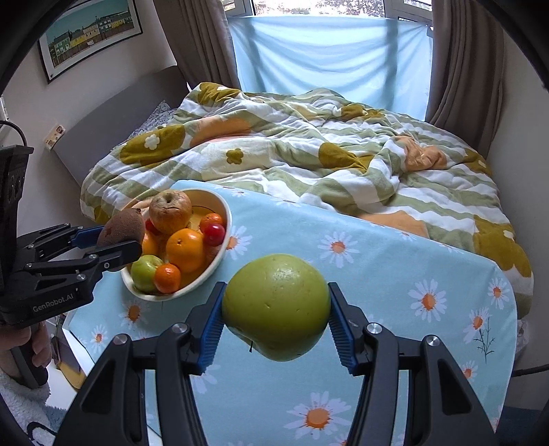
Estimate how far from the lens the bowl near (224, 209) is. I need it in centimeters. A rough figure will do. 29 cm
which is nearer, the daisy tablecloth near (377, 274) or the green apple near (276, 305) The green apple
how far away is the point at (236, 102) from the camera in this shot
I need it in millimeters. 779 mm
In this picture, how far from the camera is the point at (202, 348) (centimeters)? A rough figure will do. 7 cm
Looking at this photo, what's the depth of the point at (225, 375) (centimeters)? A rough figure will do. 19 cm
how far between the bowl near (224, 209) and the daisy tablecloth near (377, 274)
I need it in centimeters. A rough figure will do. 22 cm
